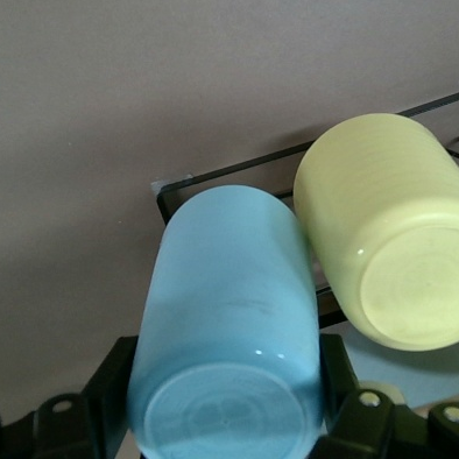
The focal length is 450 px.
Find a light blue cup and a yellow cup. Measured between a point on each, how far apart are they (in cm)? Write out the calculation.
Light blue cup: pixel (225, 383), depth ~ 12.4 cm
Yellow cup: pixel (414, 252), depth ~ 14.1 cm
Difference across the image ~ 6.7 cm
Depth difference = 14.1 - 12.4 = 1.7 cm
Distance = sqrt(difference across the image**2 + depth difference**2) = sqrt(6.7**2 + 1.7**2) = 6.9 cm
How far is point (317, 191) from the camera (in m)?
0.18
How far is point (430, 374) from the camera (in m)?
0.19
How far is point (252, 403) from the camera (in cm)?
12.6
